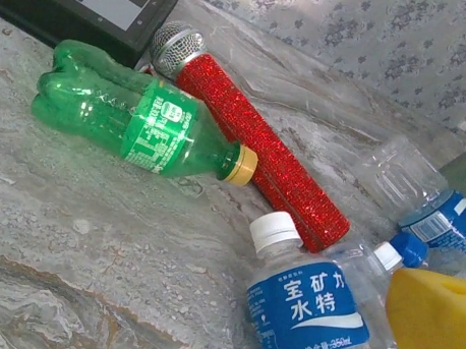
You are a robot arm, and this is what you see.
> Tell the distance of the fingers tips to the green bottle at (143, 118). Give it in millimetres.
about 171 millimetres
> Approach-axis distance from fingertips to the red glitter microphone at (255, 143), please. Give it in millimetres.
about 222 millimetres
> does the tool need to go right to center on the red glitter microphone at (255, 143)
Yes or no?
yes
